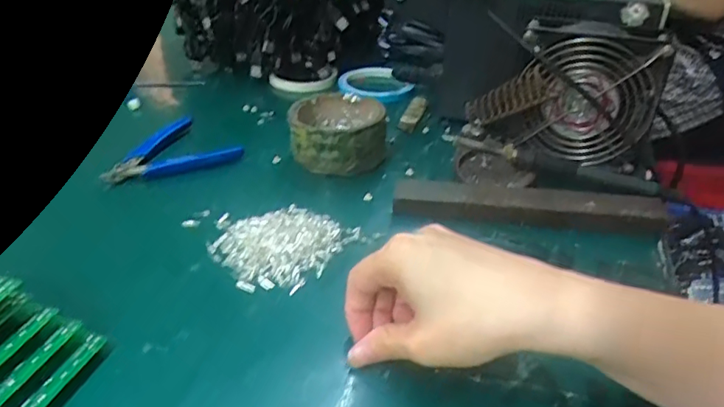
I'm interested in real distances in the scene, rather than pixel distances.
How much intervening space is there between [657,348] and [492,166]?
0.799 ft

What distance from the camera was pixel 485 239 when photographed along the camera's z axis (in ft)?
1.334

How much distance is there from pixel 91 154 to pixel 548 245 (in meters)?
0.508

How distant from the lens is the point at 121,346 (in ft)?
1.017

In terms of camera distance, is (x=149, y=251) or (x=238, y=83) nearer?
(x=149, y=251)

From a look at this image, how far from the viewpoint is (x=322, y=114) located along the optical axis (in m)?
0.509

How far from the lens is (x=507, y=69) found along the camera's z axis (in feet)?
1.505

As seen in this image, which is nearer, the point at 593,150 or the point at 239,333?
the point at 239,333

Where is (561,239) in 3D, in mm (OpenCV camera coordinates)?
(151, 27, 401)

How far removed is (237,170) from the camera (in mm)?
482

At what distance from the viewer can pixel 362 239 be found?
39.4 centimetres

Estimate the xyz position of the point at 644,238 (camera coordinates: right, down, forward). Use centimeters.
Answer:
(20.9, 2.6, 39.3)

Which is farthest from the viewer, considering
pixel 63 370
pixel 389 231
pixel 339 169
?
pixel 339 169

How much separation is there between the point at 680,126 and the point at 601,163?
0.556 metres

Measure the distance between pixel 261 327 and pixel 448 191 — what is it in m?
0.185

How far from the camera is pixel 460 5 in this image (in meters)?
0.449

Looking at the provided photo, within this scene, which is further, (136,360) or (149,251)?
(149,251)

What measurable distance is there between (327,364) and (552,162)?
0.888 feet

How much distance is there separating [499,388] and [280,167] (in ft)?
0.893

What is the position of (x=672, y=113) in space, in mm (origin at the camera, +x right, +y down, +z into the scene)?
(531, -153, 906)

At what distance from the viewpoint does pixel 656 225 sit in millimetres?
397

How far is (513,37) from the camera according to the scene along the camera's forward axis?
432 millimetres

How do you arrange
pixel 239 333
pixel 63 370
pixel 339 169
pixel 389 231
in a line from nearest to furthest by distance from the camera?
pixel 63 370, pixel 239 333, pixel 389 231, pixel 339 169
